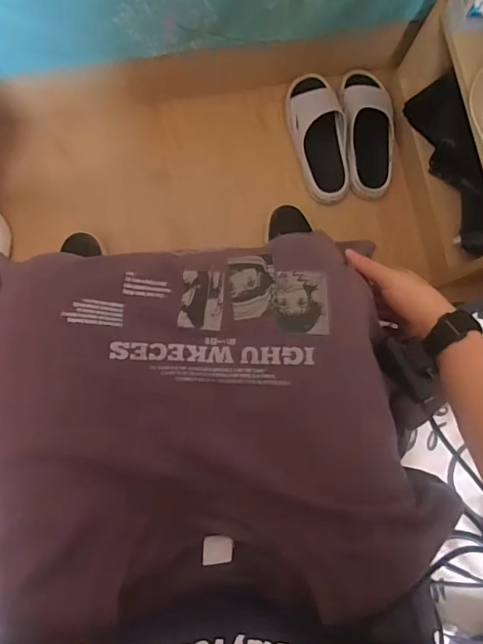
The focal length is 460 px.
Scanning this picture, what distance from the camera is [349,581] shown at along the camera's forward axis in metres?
0.35

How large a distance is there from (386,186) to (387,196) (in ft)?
0.07

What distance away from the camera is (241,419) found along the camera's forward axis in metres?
0.38

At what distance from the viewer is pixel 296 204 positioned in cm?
99.4

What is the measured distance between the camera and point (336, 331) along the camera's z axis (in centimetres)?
38.5

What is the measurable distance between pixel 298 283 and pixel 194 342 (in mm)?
103

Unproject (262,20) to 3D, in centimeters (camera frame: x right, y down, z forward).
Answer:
(3.7, -53.3, 80.8)

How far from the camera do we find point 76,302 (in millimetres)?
383

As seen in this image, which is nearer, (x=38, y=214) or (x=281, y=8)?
(x=281, y=8)

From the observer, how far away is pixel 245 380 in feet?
1.27

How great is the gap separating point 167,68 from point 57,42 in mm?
299

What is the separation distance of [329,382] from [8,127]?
84.6cm

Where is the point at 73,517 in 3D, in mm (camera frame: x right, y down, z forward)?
(-129, 150, 358)

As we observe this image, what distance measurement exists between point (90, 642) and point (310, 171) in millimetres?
892

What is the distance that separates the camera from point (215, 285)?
0.41 m

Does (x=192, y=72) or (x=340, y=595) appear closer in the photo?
(x=340, y=595)

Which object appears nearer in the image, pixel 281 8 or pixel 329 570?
pixel 329 570

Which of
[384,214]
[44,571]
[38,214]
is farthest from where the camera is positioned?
[384,214]

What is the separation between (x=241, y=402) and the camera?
38.4cm

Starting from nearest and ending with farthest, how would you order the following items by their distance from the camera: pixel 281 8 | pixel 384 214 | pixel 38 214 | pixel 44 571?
pixel 44 571 → pixel 281 8 → pixel 38 214 → pixel 384 214

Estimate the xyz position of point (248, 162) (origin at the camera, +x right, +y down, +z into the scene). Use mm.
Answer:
(15, -349, 1004)

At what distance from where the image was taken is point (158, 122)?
0.99 m

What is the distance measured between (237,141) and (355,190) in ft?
0.92
